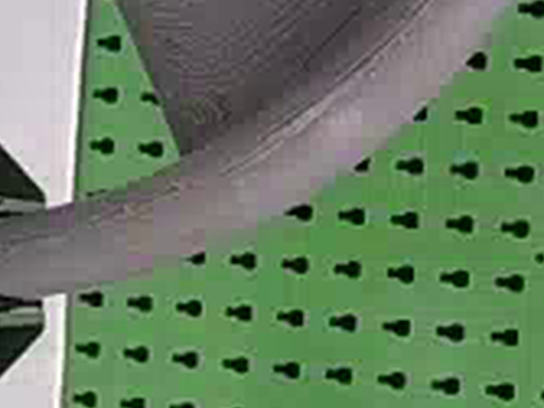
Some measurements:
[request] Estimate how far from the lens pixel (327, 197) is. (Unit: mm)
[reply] Approximately 666 mm.
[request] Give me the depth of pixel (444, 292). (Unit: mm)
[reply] That's 639 mm.
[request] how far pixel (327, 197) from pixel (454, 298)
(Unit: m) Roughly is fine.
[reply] Looks like 0.15 m.
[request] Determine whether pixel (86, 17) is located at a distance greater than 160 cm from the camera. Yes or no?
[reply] no
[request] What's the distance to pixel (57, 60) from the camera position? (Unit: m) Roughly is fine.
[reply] Roughly 0.68 m from the viewpoint.
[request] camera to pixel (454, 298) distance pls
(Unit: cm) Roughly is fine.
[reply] Approximately 64 cm.
